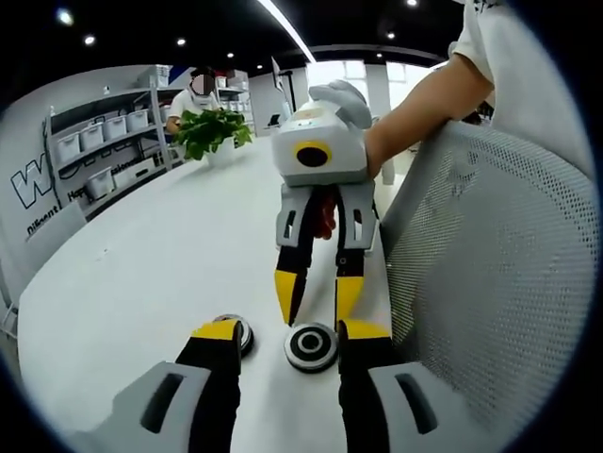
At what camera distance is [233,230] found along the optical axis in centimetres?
33.3

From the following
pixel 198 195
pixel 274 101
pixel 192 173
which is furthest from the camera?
pixel 274 101

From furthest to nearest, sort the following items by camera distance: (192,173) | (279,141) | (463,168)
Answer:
(192,173) > (463,168) > (279,141)

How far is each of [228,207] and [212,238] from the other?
12.2 centimetres

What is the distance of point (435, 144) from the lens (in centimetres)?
20.7

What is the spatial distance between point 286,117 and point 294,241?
2.223 meters

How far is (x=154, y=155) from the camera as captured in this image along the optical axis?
2.090 meters

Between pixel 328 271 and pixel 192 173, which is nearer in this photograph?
pixel 328 271

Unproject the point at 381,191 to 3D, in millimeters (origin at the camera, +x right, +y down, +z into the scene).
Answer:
(485, -228, 1081)

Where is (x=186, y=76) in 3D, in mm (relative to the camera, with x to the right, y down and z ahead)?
(-2053, -2810, 2414)

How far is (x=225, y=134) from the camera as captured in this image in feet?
2.456

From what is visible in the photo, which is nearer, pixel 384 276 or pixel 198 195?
pixel 384 276

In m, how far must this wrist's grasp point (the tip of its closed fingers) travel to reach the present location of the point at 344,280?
0.051

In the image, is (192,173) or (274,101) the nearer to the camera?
(192,173)

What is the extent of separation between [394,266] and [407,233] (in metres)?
0.048

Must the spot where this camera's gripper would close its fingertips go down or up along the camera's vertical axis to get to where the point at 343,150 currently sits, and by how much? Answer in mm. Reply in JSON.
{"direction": "up", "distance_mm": 117}

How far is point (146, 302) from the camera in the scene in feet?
0.661

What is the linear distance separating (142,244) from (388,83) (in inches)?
230.45

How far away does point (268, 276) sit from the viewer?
232mm

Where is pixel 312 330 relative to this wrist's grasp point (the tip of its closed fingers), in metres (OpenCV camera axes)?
(0.008, 0.023, 0.033)

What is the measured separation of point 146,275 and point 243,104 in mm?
4566

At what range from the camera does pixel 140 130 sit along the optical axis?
1.489 meters

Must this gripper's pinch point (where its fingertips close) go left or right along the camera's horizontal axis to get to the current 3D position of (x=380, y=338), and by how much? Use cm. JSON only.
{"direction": "right", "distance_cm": 3.6}

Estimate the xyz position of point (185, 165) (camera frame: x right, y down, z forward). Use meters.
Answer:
(-0.766, -0.438, 1.153)

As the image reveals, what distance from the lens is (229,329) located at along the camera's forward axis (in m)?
0.090

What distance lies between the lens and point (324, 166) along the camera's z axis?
0.495 ft

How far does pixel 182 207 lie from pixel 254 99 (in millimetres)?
5762
